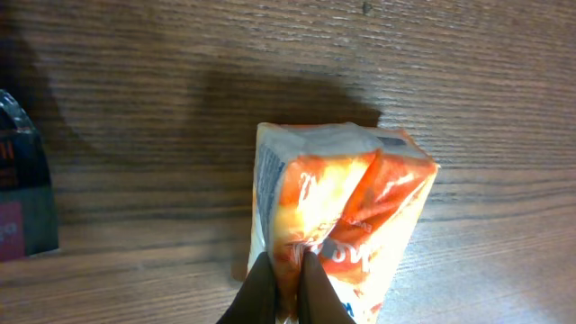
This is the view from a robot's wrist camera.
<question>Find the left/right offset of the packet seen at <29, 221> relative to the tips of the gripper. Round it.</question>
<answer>6 cm left</answer>
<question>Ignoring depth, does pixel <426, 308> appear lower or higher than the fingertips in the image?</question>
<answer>Lower</answer>
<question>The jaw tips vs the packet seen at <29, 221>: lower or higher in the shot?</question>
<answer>Lower</answer>
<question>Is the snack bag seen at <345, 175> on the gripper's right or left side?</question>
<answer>Right</answer>
